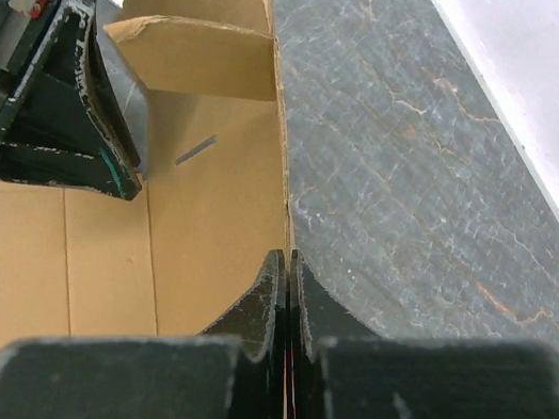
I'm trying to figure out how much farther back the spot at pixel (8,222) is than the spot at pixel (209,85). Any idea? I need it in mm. 94 mm.
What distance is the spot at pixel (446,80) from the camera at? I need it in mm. 481 mm.
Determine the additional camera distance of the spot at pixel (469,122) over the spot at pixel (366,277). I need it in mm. 86 mm.
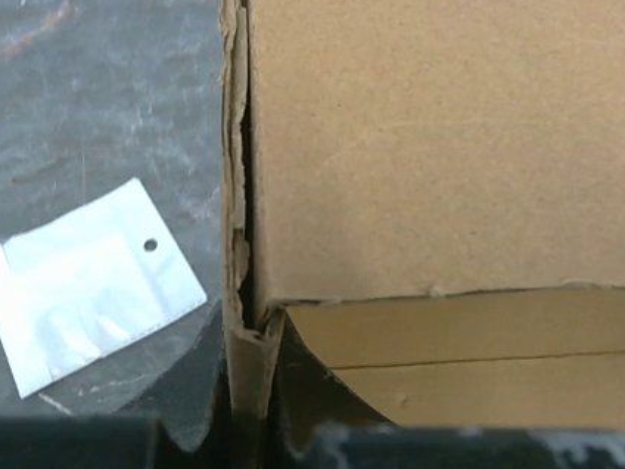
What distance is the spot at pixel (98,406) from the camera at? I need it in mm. 279 mm.
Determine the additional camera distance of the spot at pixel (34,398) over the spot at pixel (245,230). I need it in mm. 209 mm.
